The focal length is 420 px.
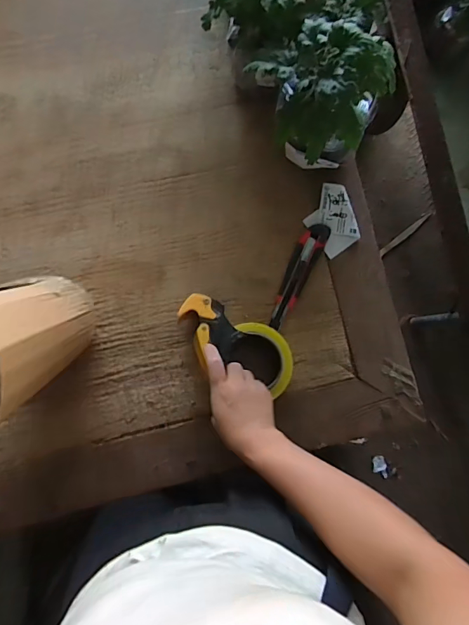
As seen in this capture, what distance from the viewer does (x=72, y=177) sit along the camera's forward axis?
0.661 m

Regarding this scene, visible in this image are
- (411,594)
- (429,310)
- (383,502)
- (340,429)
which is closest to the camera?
(411,594)

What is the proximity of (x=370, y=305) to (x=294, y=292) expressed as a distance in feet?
0.401

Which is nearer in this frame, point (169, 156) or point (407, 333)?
point (169, 156)

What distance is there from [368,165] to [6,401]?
1407 millimetres

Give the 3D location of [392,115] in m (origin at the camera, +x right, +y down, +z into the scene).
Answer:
(0.430, -0.535, 1.069)

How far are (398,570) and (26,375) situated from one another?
0.350 meters

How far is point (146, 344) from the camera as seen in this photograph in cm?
64.9

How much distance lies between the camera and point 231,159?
646 mm

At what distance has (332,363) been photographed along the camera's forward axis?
637mm

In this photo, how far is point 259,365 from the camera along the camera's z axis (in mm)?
596

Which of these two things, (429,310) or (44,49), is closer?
(44,49)

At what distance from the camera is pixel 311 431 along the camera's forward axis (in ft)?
2.056

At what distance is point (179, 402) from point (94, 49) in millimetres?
586

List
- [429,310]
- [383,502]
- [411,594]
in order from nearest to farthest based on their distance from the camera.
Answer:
[411,594] < [383,502] < [429,310]

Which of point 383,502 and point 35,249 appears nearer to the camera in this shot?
point 383,502

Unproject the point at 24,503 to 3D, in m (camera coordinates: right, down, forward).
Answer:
(-0.305, 0.277, 0.649)

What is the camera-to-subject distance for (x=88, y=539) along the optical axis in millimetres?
633

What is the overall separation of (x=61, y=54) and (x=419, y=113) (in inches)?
27.46

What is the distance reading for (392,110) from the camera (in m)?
1.049

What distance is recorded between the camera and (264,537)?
39.5 cm

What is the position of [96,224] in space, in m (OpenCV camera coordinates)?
(-0.215, -0.139, 0.659)

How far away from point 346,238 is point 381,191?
0.904 m
